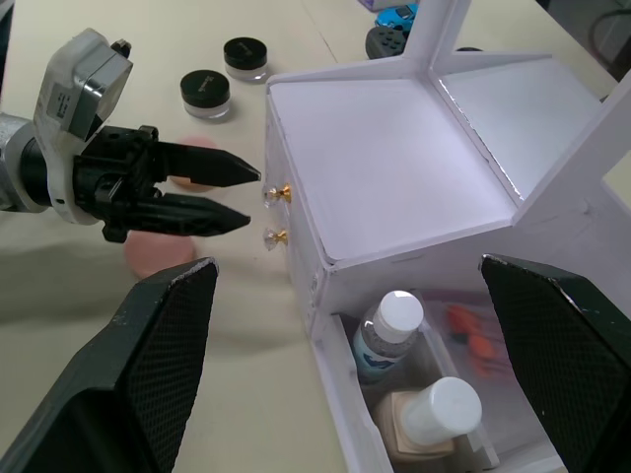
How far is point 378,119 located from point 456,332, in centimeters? 15.9 centimeters
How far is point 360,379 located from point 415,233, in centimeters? 10.2 centimeters
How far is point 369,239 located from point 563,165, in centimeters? 10.2 centimeters
